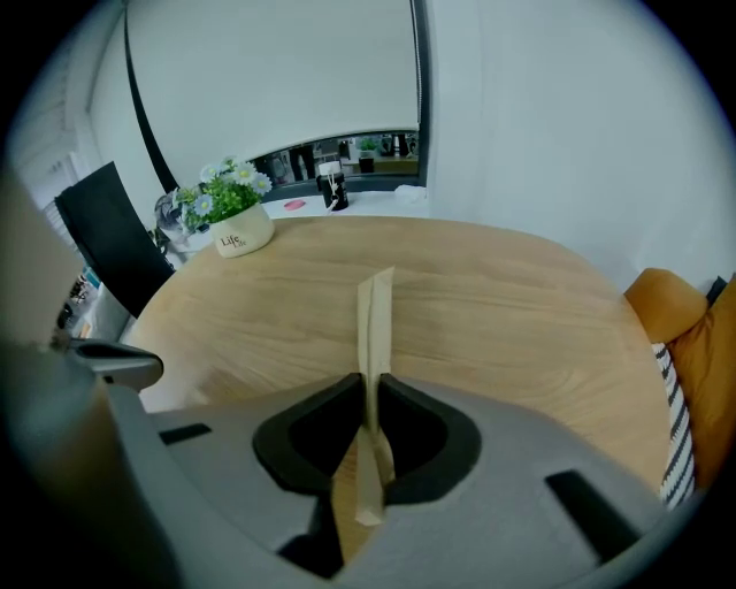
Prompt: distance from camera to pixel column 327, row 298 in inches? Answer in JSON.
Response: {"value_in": 8.0}

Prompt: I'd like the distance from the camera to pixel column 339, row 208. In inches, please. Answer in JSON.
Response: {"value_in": 22.0}

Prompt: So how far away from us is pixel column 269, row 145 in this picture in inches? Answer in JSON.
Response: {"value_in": 19.5}

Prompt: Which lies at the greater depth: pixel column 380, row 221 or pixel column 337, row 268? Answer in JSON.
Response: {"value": "pixel column 380, row 221"}

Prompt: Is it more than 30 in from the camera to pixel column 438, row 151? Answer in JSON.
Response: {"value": false}

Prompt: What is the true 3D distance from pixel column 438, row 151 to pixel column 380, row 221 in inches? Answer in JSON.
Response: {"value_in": 8.8}

